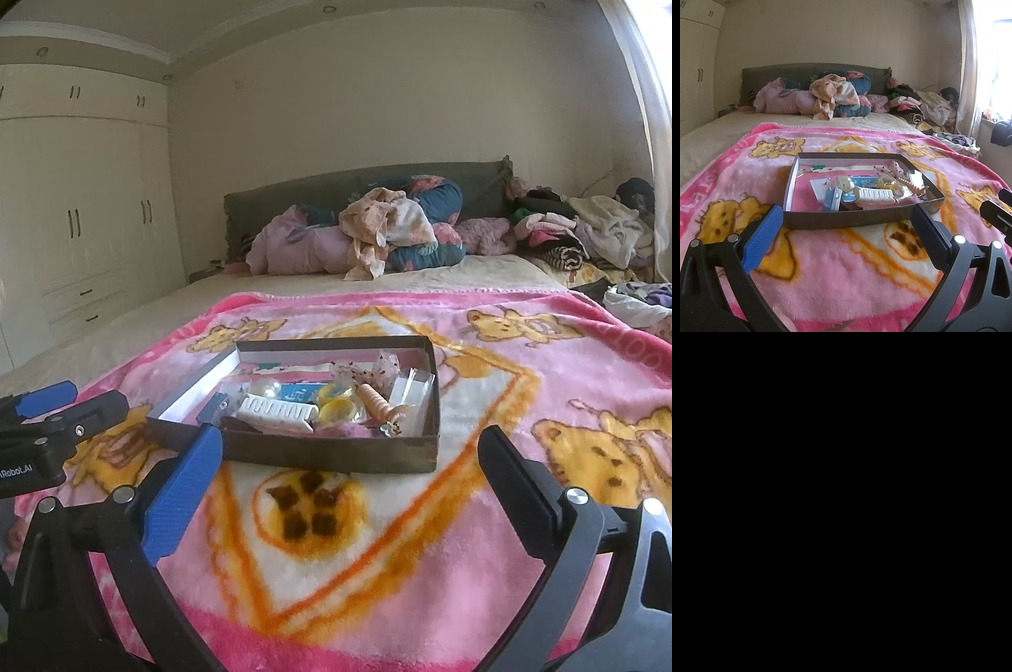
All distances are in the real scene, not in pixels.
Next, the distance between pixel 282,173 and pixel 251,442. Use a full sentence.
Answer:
Pixel 282,173 and pixel 251,442 sit about 249 cm from each other.
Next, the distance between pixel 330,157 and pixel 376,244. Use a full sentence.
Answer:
Pixel 330,157 and pixel 376,244 sit about 136 cm from each other.
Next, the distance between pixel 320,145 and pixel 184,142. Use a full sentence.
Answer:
Pixel 320,145 and pixel 184,142 sit about 143 cm from each other.
